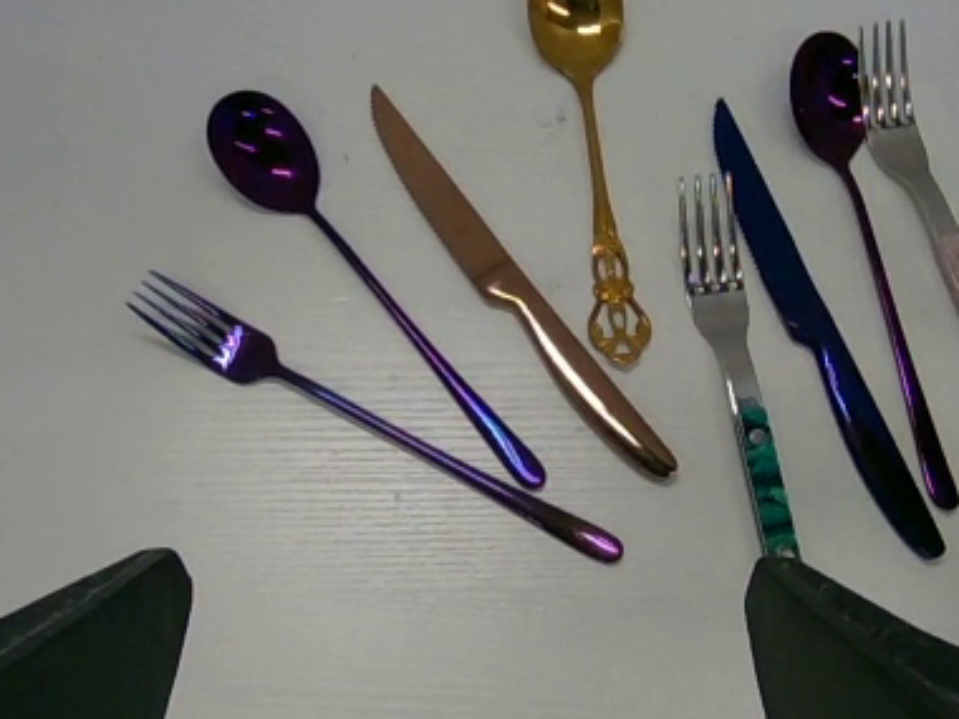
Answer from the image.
Question: If the purple fork at (x=223, y=341) tows the pink-handled fork at (x=955, y=271) behind it, which way is the pair heading in the image, right or left?
Answer: left

Question: In image pixel coordinates, with x growing rightward, does the copper knife at (x=513, y=296) have a larger x value than the purple spoon at (x=266, y=150)?
Answer: yes

Question: Zoomed in at the top of this image and scrolling down, which of the purple fork at (x=223, y=341) or the purple spoon at (x=266, y=150) comes into view first?
Answer: the purple spoon

Question: Sweeping your gaze from the left side of the picture, which of the dark blue knife at (x=816, y=331) or the copper knife at (x=513, y=296) would you notice earlier?
Answer: the copper knife

Question: Suppose the pink-handled fork at (x=955, y=271) and the purple fork at (x=223, y=341) swapped positions. From the camera's view, which side of the purple fork at (x=223, y=341) would the pink-handled fork at (x=955, y=271) sit on, right or left?
Answer: left

Question: In a horizontally mirrored copy of this shot, the gold spoon at (x=576, y=6) sits on which side of the dark blue knife at (x=816, y=331), left or right?
Answer: right

